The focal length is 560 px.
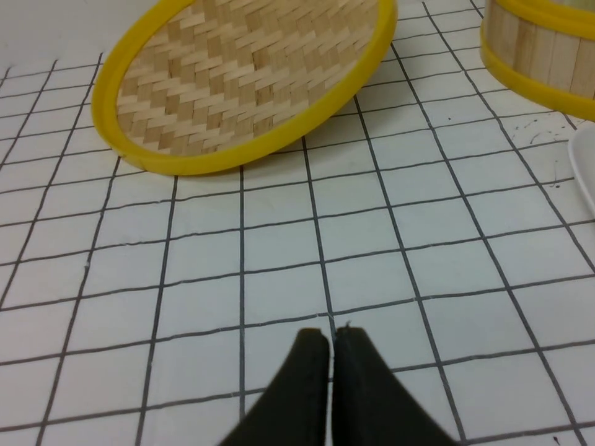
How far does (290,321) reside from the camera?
0.970 ft

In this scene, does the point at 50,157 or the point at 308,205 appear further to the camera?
the point at 50,157

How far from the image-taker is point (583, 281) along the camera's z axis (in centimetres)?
28.9

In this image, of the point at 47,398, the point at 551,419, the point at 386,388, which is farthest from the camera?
the point at 47,398

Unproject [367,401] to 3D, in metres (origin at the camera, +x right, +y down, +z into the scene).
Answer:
(0.010, 0.027, 0.083)

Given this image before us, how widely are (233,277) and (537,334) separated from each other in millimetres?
165

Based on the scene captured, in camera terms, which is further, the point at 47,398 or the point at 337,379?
the point at 47,398

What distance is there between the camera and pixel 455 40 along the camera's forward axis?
0.514 metres

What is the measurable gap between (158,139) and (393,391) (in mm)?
381

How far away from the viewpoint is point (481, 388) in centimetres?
25.2

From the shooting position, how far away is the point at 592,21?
35.8 centimetres

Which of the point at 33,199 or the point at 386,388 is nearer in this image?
the point at 386,388

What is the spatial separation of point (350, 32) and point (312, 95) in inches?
2.81

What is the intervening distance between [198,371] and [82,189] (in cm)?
19.5

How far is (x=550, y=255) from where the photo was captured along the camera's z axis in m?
0.305

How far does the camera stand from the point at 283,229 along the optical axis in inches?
13.82

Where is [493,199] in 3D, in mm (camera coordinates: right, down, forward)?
(122, -15, 346)

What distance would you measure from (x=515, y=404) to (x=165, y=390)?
163 millimetres

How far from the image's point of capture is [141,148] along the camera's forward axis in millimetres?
426

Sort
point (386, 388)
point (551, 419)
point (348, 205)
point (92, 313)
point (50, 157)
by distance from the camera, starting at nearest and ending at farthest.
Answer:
point (386, 388)
point (551, 419)
point (92, 313)
point (348, 205)
point (50, 157)

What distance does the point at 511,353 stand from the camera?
0.264m

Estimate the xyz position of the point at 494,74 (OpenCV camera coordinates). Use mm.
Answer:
(161, -122, 456)
